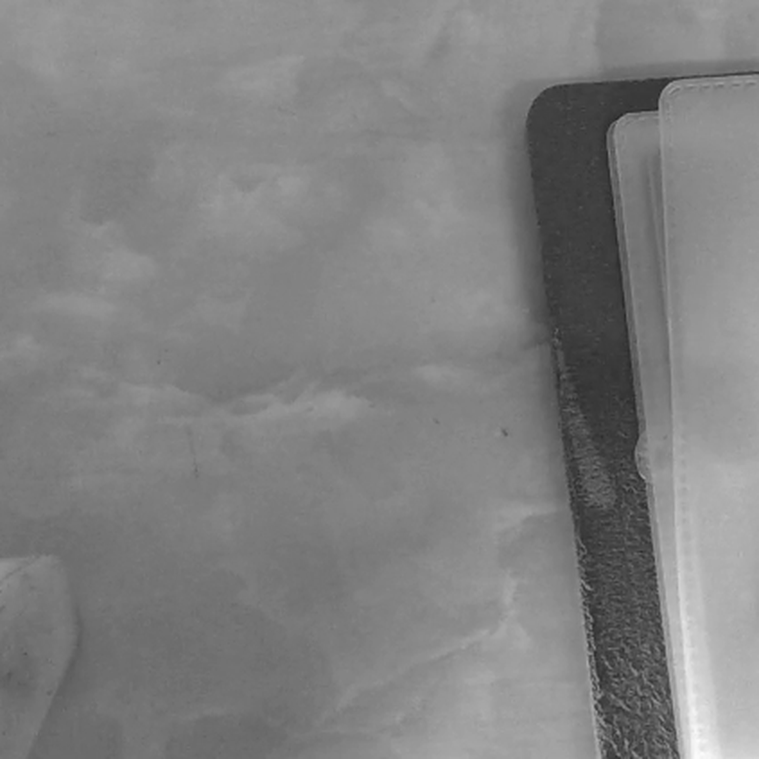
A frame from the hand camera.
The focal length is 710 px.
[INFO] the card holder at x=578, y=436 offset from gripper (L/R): right: 0.023 meters
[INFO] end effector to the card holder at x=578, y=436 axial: 0.013 meters
